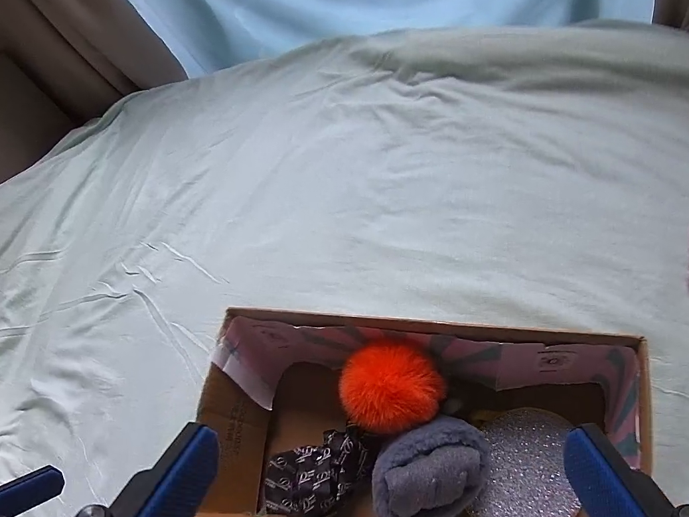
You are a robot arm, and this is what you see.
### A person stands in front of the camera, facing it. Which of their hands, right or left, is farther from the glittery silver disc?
right

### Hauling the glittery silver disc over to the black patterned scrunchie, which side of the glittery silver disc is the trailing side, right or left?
right

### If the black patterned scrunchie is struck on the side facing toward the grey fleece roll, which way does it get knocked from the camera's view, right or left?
left

